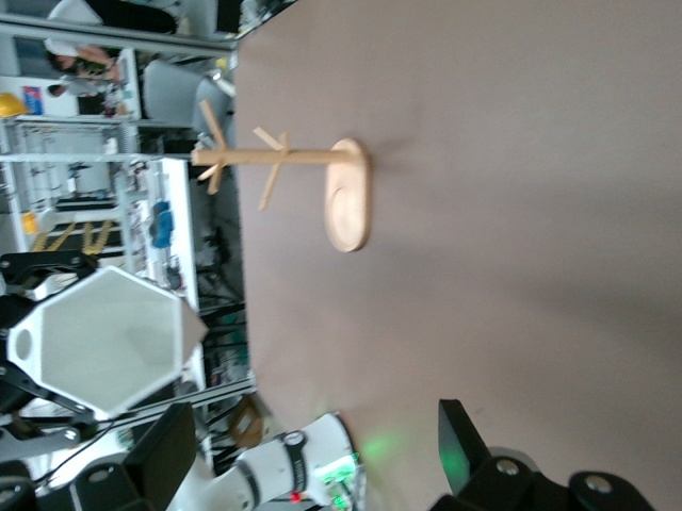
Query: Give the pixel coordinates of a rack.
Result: 278,160
